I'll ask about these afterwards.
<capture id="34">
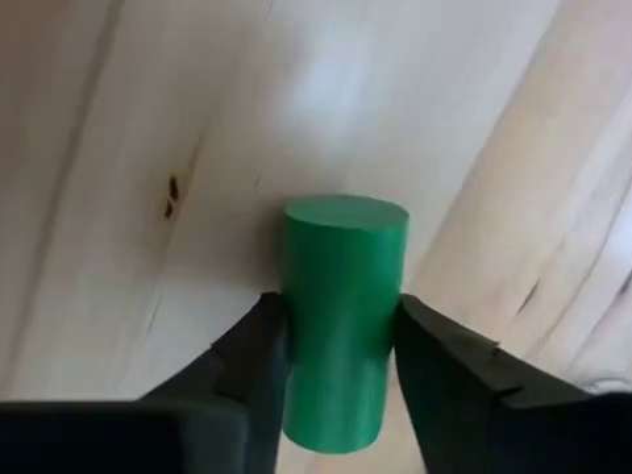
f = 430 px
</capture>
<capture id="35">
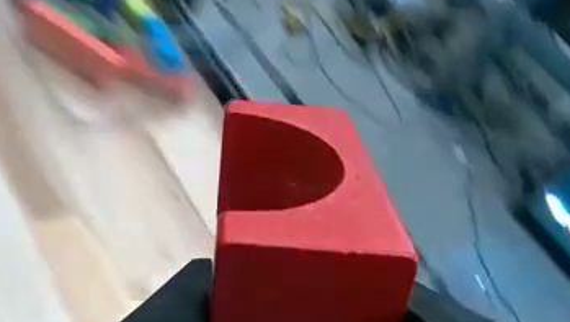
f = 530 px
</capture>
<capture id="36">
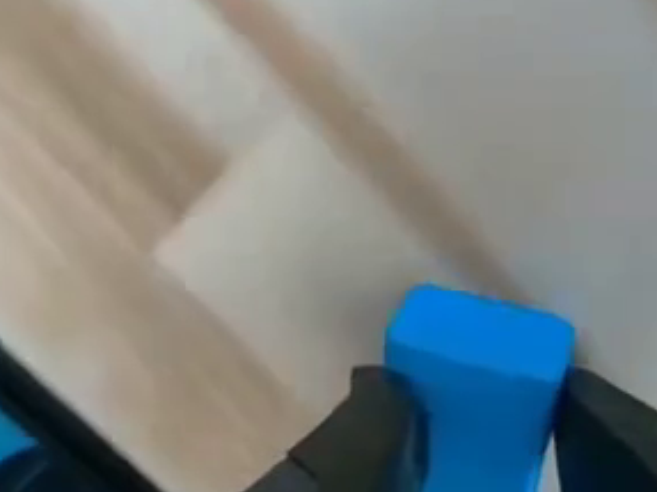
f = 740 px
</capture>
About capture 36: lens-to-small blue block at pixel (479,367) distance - 8.8 centimetres.
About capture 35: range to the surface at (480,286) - 223.1 centimetres.
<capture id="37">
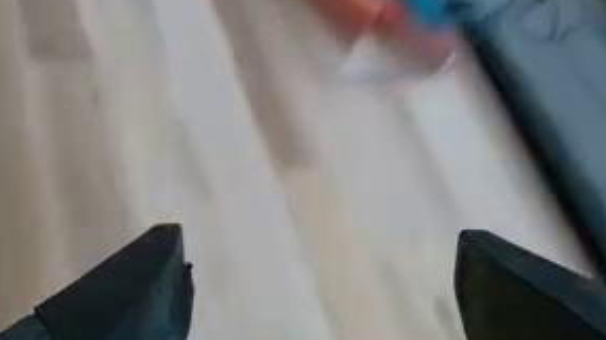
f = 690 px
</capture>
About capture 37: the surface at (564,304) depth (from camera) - 7.7 centimetres.
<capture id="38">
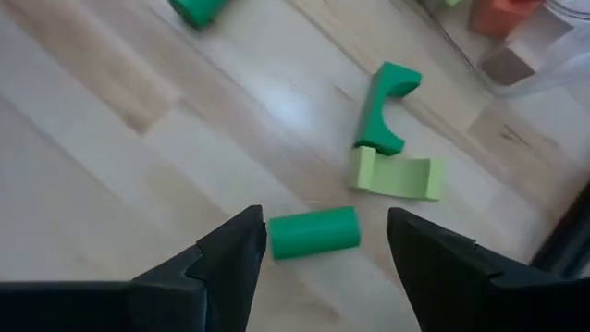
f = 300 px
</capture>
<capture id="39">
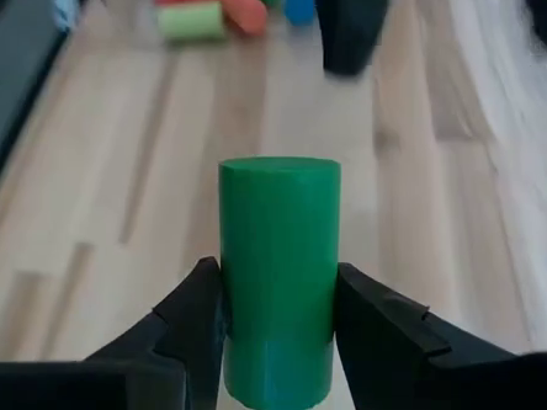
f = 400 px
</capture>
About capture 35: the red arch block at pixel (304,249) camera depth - 7.7 centimetres.
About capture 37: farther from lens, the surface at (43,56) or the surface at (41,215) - The surface at (43,56).
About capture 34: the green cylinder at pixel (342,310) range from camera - 9.2 centimetres.
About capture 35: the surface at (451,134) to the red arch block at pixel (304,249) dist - 311.1 centimetres.
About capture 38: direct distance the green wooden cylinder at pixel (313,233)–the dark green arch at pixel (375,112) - 9.4 centimetres.
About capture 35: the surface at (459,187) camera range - 269.8 centimetres.
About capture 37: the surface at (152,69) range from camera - 42.5 centimetres.
